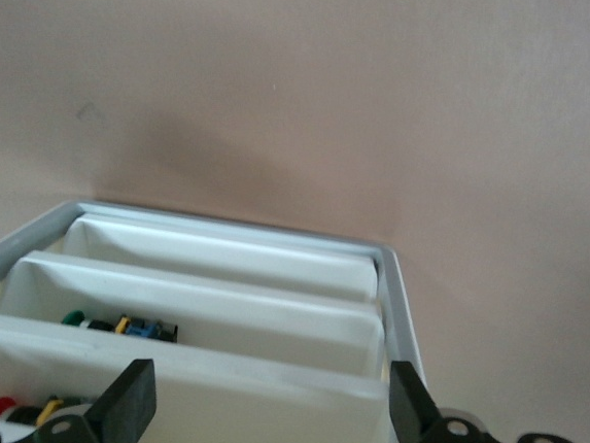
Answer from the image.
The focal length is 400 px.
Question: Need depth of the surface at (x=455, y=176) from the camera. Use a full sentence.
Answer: The distance from the camera to the surface at (x=455, y=176) is 304 mm.

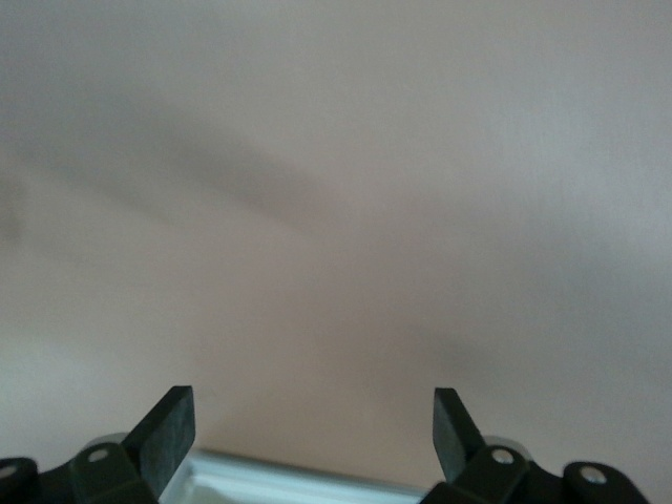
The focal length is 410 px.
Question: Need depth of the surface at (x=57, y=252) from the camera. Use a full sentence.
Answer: The distance from the camera to the surface at (x=57, y=252) is 353 mm.

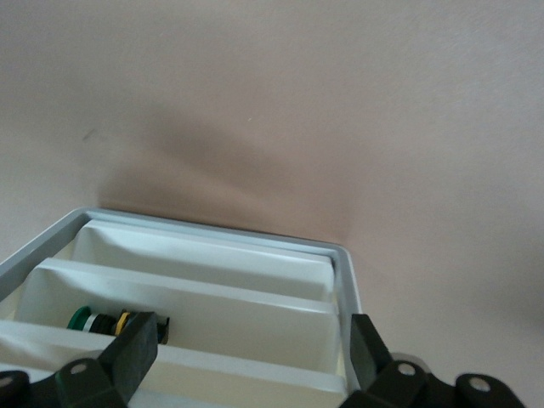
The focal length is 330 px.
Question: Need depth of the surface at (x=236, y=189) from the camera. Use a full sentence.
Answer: The distance from the camera to the surface at (x=236, y=189) is 323 mm.

